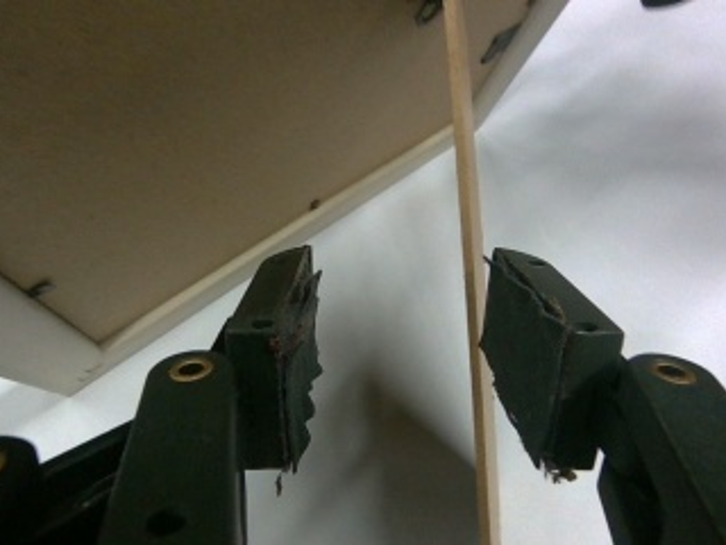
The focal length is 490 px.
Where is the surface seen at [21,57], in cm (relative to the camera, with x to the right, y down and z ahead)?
(-5.7, -3.6, 8.0)

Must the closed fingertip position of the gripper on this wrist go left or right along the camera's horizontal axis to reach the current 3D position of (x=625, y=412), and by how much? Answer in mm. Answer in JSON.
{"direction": "right", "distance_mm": 28}

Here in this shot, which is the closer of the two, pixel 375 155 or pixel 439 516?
pixel 439 516

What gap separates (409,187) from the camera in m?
0.265

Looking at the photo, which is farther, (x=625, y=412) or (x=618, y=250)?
(x=618, y=250)

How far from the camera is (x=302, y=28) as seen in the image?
0.120 metres

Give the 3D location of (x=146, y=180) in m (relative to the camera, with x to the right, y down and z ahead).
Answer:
(-0.056, -0.024, 0.127)

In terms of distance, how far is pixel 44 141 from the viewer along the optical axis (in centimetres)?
9.6

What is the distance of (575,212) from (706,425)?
0.695 ft

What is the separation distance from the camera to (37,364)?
0.515 feet

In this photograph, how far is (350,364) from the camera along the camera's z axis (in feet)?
0.681

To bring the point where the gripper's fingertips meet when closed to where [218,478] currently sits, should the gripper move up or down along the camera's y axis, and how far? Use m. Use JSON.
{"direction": "down", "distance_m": 0.020}

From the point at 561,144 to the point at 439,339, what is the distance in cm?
14.7

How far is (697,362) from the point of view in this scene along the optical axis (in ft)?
0.671

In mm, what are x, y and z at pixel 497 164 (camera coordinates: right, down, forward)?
(75, -60, 274)

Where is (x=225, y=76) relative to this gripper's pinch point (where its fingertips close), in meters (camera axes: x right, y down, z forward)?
(-0.041, -0.049, 0.004)

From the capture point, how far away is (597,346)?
0.072m

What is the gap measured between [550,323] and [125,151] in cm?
9.8

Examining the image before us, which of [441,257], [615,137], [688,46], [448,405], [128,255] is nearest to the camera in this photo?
[128,255]

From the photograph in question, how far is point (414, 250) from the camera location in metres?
0.241

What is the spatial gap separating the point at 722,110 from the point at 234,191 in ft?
0.987

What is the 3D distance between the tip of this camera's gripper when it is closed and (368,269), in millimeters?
124

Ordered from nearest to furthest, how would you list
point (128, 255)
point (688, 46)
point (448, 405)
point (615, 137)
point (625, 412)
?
point (625, 412) → point (128, 255) → point (448, 405) → point (615, 137) → point (688, 46)

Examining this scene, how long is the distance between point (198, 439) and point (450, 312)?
0.174 m

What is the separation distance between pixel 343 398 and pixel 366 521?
0.151 ft

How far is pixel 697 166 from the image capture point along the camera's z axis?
0.887ft

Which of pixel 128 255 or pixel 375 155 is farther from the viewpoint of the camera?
pixel 375 155
